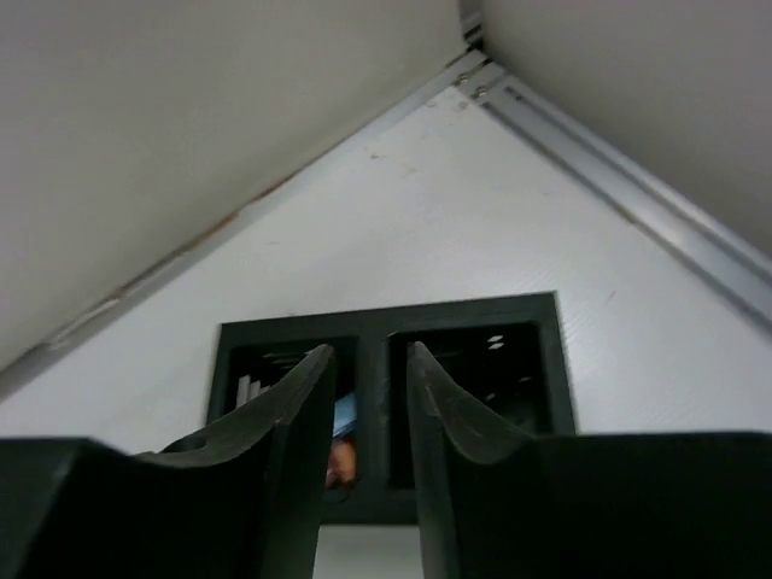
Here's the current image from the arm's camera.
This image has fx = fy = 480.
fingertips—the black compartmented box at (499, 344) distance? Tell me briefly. The Euclidean distance from the gripper fingertips to the black compartmented box at (499, 344) is 11.0cm.
